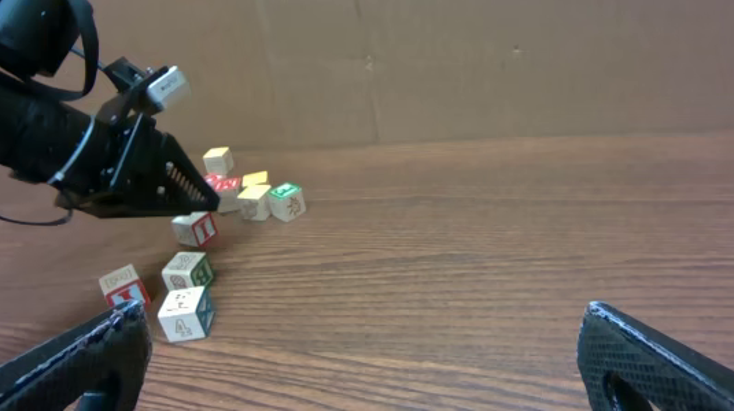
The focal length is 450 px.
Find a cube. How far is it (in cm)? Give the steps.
Location: (187, 273)
Opposite edges: (162, 272), (211, 267)
Apparent span = √((211 − 162)² + (272 − 267)²) = 49 px
Actual span ≈ 4.2 cm
Distance from the camera = focal length × actual span ÷ apparent span = 450 × 4.2 ÷ 49 = 38.6 cm
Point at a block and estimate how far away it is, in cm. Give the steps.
Location: (187, 313)
Opposite edges: (158, 319), (213, 310)
Apparent span = √((213 − 158)² + (319 − 310)²) = 56 px
Actual span ≈ 4.2 cm
Distance from the camera = focal length × actual span ÷ apparent span = 450 × 4.2 ÷ 56 = 33.8 cm
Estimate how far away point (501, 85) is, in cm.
57.6
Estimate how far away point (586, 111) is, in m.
0.563
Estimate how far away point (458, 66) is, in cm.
57.9
